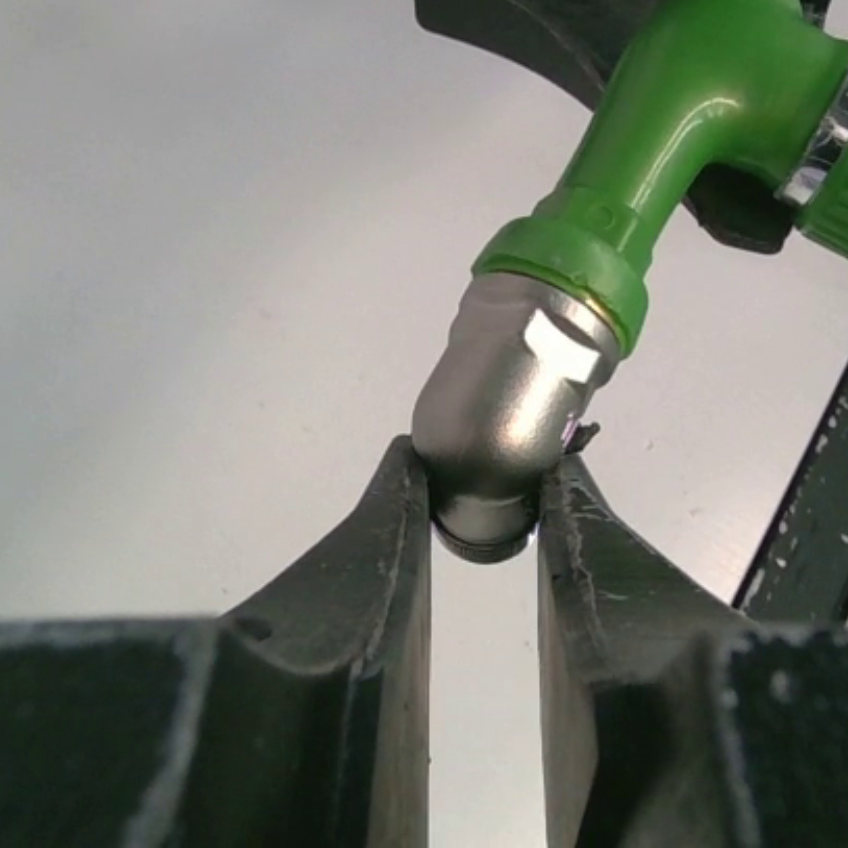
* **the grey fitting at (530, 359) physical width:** 2.2 centimeters.
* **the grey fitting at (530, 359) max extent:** 3.8 centimeters.
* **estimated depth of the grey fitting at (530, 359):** 12.5 centimeters.
